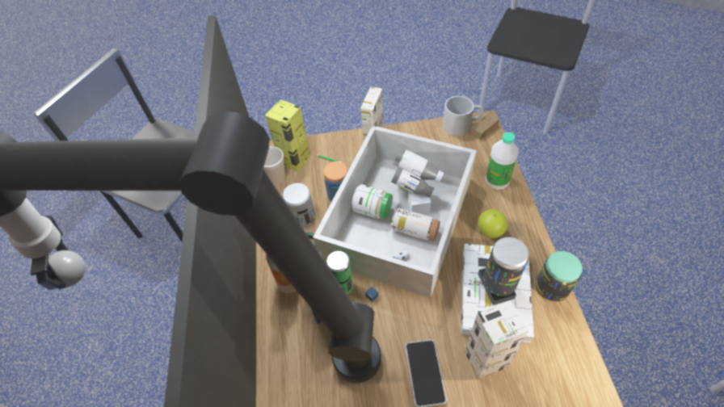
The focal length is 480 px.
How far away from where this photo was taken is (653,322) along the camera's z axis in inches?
79.80

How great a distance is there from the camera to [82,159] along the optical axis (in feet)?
1.911

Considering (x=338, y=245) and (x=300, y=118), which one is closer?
(x=338, y=245)

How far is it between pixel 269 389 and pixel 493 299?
0.545 meters

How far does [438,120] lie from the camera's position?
5.063 feet

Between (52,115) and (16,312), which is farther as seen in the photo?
(16,312)

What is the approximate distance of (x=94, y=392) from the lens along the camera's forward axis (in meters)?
1.988

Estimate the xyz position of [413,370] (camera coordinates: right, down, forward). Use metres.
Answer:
(0.114, 0.371, 1.071)

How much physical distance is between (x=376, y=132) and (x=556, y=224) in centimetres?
135.7

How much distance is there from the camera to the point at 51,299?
226.0cm

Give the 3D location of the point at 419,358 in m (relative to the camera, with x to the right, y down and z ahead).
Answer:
(0.130, 0.350, 1.085)

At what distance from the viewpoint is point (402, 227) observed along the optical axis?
4.109ft

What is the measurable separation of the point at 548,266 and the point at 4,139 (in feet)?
3.394

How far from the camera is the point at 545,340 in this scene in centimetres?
110.2

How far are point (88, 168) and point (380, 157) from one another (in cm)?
96.4

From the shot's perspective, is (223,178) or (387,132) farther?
(387,132)

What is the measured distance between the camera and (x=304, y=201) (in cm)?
124.5
